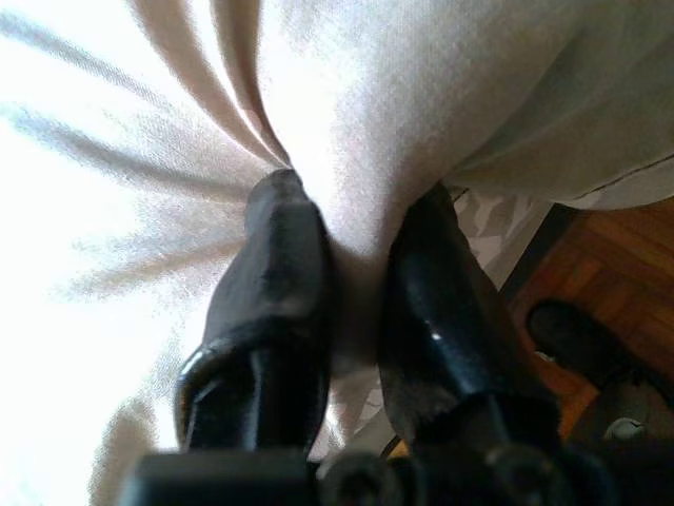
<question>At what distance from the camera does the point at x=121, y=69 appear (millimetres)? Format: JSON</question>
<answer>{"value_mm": 88}</answer>
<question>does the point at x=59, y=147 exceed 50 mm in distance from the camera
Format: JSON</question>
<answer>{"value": true}</answer>
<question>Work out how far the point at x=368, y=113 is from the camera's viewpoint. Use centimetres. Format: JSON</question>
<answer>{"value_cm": 5.7}</answer>
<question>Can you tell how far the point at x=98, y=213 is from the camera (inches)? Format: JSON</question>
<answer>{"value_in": 4.0}</answer>
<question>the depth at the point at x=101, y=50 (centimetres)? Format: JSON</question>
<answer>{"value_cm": 8.8}</answer>
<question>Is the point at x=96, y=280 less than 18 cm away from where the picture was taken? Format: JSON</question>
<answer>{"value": true}</answer>
